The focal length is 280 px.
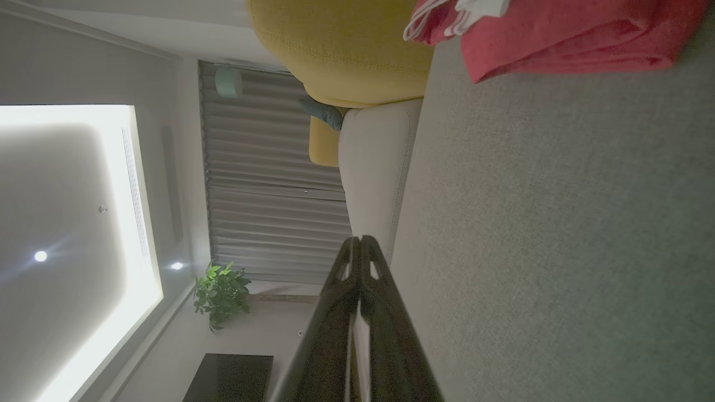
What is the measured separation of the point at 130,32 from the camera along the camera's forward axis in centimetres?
199.6

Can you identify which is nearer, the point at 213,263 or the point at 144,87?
the point at 144,87

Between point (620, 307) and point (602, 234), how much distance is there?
0.105 feet

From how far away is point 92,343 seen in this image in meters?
2.504

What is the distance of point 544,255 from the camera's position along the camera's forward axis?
0.149m

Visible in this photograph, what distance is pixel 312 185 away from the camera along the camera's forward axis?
3.865 meters

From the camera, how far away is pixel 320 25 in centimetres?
44.1

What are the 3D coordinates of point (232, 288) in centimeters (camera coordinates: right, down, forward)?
(-160.2, 82.4, 349.7)

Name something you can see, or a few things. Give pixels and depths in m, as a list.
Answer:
- plant (220, 291): 3.378 m

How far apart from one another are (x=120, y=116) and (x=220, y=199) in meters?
1.522

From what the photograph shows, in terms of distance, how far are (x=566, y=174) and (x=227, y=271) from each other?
13.113ft

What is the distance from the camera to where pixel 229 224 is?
13.119 feet

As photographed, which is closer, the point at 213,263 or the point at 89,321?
the point at 89,321

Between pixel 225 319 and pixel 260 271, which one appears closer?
pixel 225 319

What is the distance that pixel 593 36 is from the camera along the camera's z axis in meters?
0.112

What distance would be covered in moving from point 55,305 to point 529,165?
3240 millimetres

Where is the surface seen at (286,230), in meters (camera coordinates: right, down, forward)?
(-1.063, 0.099, 4.087)

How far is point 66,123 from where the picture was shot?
2.002m
